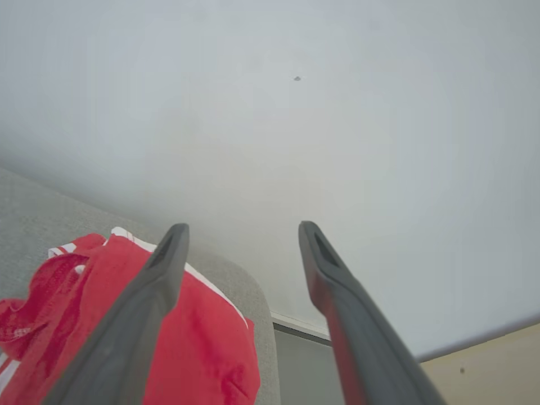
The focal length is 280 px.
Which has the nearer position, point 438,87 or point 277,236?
point 438,87

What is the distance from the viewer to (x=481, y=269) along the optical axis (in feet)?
1.619

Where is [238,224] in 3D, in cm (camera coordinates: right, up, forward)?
(-5.5, -3.8, 46.9)

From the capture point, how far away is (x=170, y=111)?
1.155ft

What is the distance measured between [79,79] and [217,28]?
17.7 centimetres

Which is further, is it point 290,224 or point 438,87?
point 290,224

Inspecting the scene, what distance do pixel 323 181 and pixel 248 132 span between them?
13.1cm

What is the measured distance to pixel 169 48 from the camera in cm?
31.0

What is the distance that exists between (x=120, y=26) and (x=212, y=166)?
188mm

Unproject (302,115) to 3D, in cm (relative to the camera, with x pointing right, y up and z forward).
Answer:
(3.9, 10.8, 35.6)

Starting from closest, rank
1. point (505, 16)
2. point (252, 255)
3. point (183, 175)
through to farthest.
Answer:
1. point (505, 16)
2. point (183, 175)
3. point (252, 255)

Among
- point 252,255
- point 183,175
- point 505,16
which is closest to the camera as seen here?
point 505,16

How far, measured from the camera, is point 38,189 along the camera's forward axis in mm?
273

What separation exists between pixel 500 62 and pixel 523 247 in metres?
0.320

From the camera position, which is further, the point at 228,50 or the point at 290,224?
the point at 290,224

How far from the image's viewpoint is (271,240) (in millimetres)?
491

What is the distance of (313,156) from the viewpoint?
393 millimetres

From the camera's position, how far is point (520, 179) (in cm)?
38.6

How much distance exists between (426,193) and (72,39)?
1.578 ft

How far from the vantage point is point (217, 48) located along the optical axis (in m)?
0.312

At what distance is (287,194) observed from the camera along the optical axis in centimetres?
43.3

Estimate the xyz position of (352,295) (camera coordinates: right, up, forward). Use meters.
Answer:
(0.022, -0.025, 0.075)

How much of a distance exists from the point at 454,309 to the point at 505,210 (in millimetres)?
279
